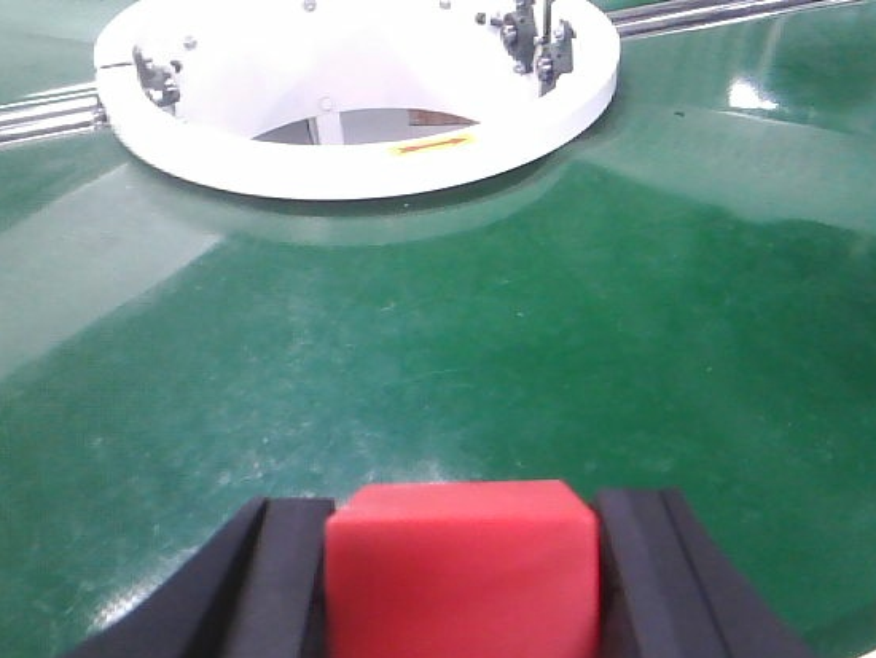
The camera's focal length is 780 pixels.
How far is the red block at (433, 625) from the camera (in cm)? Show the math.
Real size ≈ 3.4 cm
Endpoints: (328, 627), (595, 622)
Apparent size = sqrt((595 - 328)^2 + (627 - 622)^2) = 267 px
Distance from the camera = focal length * real size / apparent size = 780 * 3.4 / 267 = 9.9 cm
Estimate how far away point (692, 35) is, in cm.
95.3
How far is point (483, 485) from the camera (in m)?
0.111
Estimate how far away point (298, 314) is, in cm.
58.3
